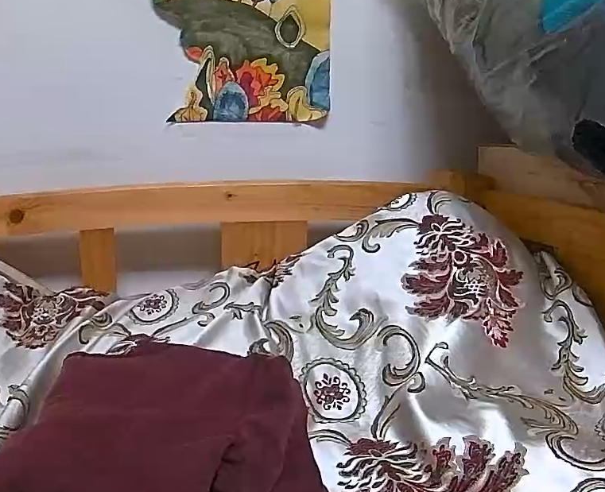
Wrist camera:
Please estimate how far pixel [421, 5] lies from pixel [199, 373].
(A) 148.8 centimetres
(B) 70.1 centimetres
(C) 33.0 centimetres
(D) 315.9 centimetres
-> B
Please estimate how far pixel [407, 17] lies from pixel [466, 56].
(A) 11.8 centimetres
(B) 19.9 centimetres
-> B
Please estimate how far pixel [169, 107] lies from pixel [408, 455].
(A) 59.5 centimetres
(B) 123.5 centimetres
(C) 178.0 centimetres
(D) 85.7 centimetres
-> A
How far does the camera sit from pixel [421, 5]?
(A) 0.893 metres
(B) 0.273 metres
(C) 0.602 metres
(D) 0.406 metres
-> A
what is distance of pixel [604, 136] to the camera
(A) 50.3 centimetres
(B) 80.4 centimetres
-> A
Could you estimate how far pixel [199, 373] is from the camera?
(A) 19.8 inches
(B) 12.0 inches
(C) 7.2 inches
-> A
